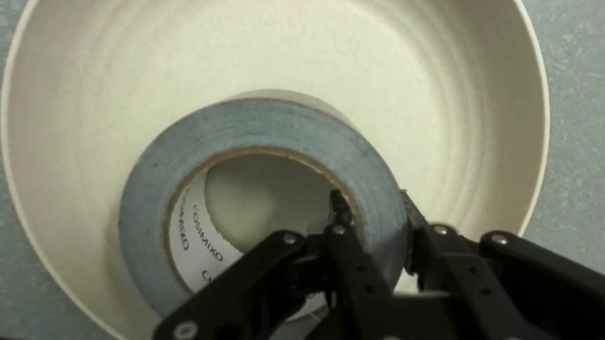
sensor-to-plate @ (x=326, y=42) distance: 18.0 centimetres.
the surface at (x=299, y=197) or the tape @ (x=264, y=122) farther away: The surface at (x=299, y=197).
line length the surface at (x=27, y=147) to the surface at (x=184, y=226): 7.8 centimetres.
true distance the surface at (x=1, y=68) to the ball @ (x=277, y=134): Not in frame.
